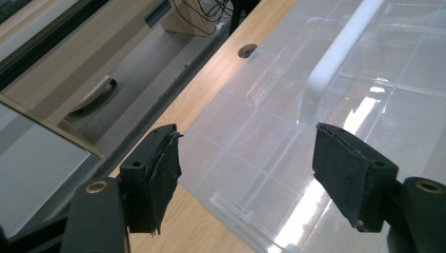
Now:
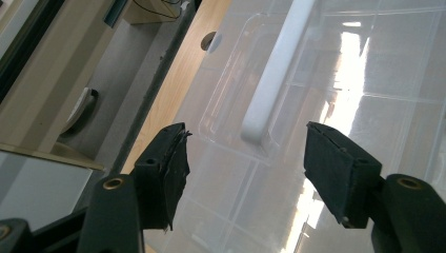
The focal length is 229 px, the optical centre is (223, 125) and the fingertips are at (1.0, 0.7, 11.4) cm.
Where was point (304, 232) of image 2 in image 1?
[316, 226]
